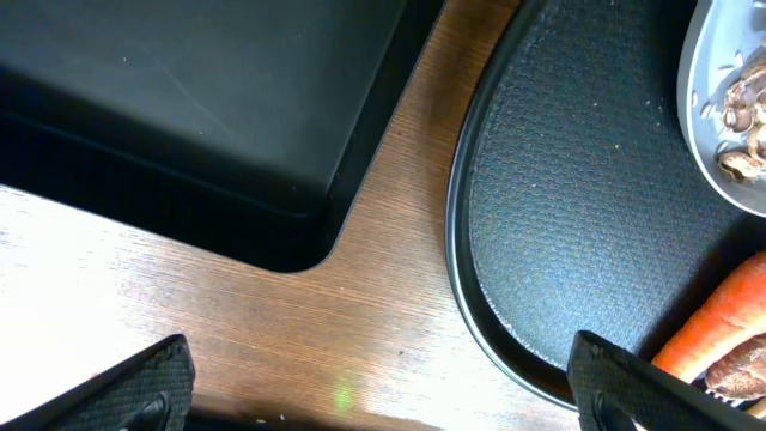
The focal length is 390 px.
(1) My camera shows the small black tray at 198,109; should I move up or down in this frame to point straight at it? Tell me briefly.
Solution: Up from the camera's view.
(2) sideways move needed to align with the small black tray at 198,109 in centimetres? Tell me briefly.
Solution: Probably 8.9 cm left.
(3) What's the lateral misalignment of the orange carrot relative to the jaws in centimetres? Tell me briefly.
Solution: From here, 20.8 cm right.
(4) Estimate depth: the small black tray at 198,109. Measure in centimetres. Tell me briefly.
Solution: Roughly 18.7 cm from the viewpoint.
(5) If the gripper moves 20 cm in the direction it points, is it still short of the orange carrot, or not? (yes/no)
Solution: no
